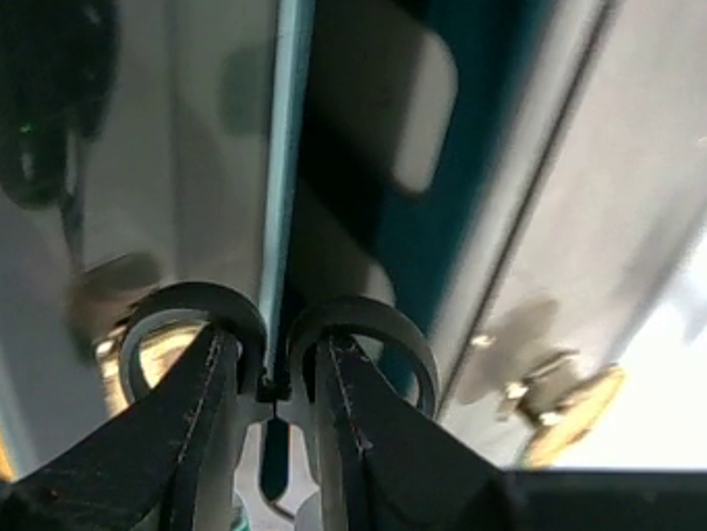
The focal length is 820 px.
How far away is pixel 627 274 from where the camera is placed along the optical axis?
0.235 m

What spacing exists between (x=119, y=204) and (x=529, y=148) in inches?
5.11

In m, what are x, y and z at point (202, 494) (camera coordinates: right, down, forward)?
(-0.015, 0.023, 0.081)

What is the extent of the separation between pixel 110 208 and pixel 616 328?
154 millimetres

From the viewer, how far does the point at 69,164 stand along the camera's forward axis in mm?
147

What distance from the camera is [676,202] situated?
211 mm

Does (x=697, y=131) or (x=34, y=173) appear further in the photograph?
(x=697, y=131)

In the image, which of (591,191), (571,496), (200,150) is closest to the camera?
(571,496)

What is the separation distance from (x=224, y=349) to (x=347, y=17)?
17.4 centimetres

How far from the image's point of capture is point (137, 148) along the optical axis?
0.507 ft

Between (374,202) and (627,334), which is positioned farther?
(374,202)

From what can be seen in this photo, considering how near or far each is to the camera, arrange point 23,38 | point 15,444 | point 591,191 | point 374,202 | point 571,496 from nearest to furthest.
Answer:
point 571,496, point 23,38, point 15,444, point 591,191, point 374,202

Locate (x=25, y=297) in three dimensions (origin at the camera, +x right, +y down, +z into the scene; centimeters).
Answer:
(-6.8, 0.7, 16.4)

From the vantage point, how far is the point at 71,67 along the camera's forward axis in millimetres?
132

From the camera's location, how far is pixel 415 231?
0.296m

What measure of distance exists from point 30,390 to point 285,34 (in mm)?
102

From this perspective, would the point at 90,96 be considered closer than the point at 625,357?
Yes

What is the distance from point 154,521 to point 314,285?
315 mm

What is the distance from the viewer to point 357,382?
0.112 metres

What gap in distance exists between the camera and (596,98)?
21.8 cm

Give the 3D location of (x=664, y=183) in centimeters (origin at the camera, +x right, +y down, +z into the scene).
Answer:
(7.8, -2.1, 21.2)

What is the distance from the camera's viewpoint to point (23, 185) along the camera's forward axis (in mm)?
143

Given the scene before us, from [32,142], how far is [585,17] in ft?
0.461
